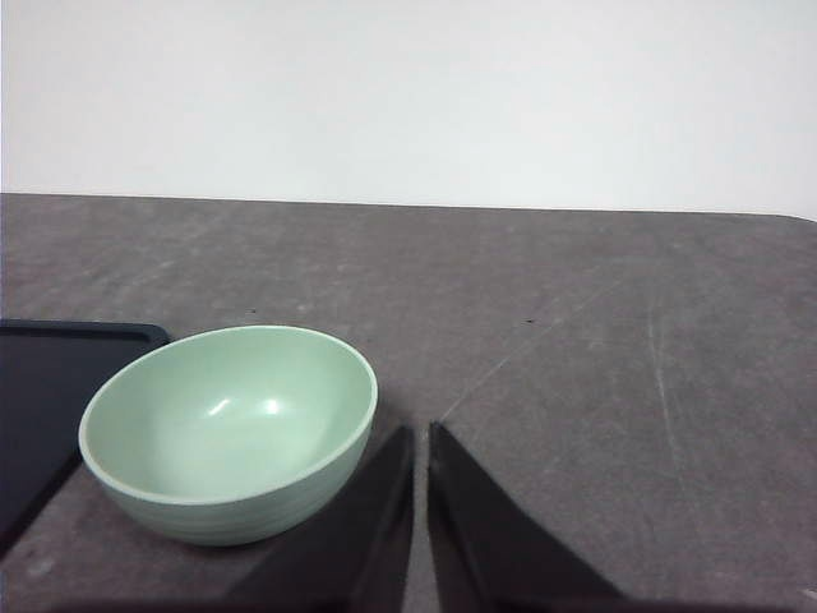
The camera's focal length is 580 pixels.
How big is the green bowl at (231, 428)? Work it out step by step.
Actual size: about 12.4 cm
Opposite edges: (98, 480), (377, 387)
Apparent size = sqrt((377 - 98)^2 + (480 - 387)^2) = 294 px
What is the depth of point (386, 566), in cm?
8.1
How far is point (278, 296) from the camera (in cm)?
49.7
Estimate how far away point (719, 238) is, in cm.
64.4
